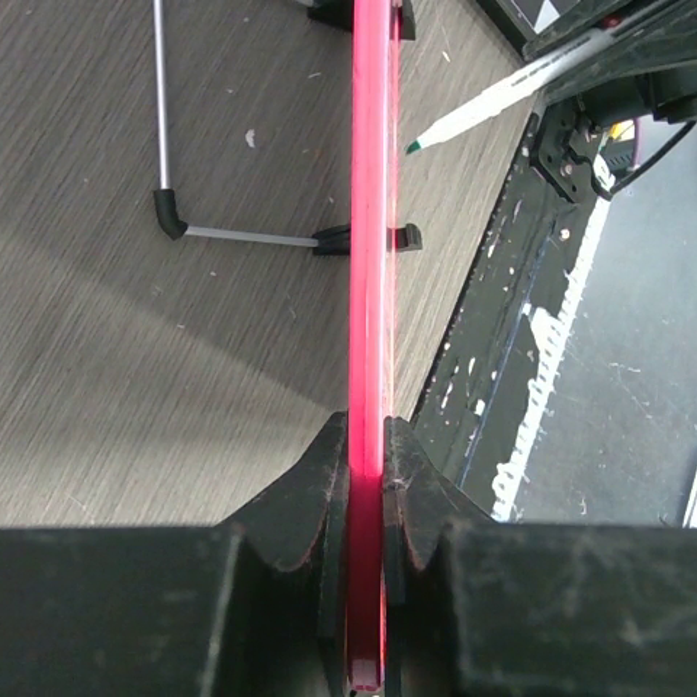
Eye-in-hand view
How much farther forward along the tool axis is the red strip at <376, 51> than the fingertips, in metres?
Approx. 0.021 m
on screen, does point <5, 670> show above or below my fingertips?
Below
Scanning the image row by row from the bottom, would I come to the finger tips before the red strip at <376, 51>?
Yes
